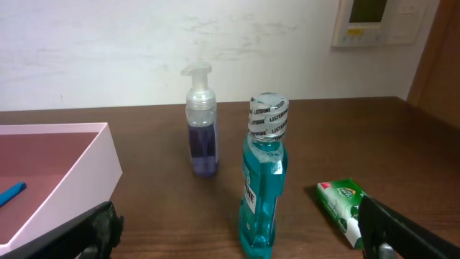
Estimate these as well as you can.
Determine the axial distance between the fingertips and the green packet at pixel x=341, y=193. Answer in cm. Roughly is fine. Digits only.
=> 16
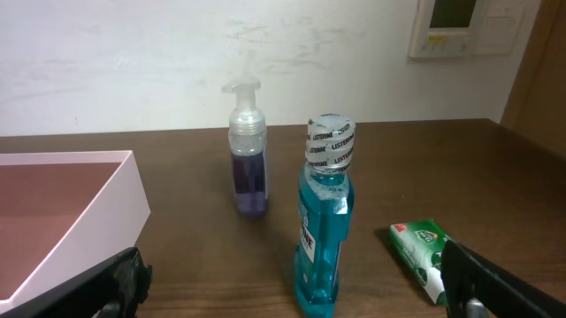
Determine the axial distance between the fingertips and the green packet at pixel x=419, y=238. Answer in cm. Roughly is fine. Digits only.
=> 16
